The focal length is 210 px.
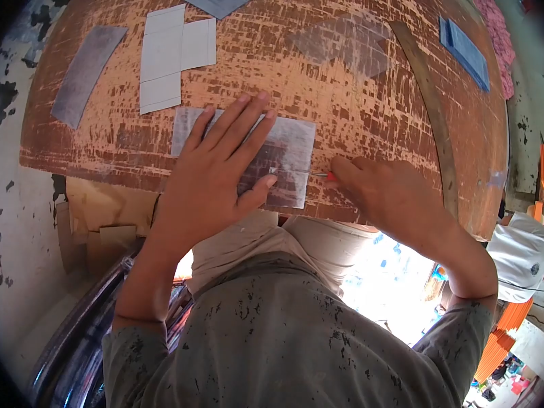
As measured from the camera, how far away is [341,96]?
232 mm

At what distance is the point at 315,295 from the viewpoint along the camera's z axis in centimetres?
34.0

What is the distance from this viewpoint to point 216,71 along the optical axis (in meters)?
0.211

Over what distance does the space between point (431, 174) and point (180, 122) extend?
1.240ft

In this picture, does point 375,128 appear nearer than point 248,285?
Yes

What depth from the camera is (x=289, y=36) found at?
206 millimetres

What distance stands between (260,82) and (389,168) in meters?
0.176

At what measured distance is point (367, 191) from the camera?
190 millimetres

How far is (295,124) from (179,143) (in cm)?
14.1

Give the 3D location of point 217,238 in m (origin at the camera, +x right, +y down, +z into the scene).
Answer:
(-0.116, 0.072, 0.430)

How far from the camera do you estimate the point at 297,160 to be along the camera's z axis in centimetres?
24.6

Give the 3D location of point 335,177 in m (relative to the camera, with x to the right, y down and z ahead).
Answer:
(0.068, -0.029, 0.219)

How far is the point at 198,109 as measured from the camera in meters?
0.222

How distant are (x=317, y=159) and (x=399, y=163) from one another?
10.0cm

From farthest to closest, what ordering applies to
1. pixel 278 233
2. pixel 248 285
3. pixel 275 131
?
pixel 278 233 > pixel 248 285 > pixel 275 131

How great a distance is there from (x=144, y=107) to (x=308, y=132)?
0.212 metres

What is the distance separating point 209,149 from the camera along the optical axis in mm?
210

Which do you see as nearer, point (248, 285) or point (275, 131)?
point (275, 131)

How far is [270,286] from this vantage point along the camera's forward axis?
1.107 ft

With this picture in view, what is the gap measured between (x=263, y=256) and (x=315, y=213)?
195mm

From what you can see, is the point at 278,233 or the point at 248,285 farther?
the point at 278,233

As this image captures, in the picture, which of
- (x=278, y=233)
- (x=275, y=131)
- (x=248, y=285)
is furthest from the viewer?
(x=278, y=233)

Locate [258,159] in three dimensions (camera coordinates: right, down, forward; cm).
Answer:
(-1.6, -5.2, 24.2)
